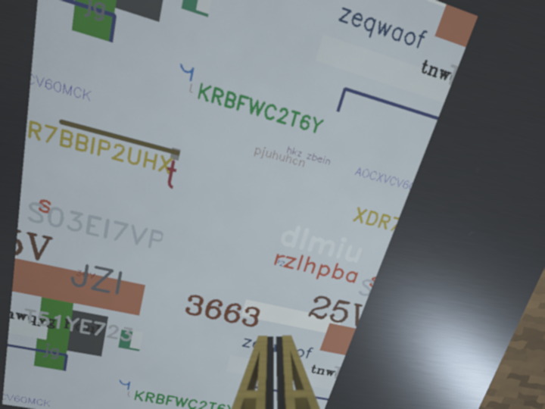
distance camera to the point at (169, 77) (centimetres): 15
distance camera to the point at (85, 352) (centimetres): 19
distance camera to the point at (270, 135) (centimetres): 16
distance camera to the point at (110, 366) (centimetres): 19
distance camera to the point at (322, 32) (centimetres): 15
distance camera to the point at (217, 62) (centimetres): 15
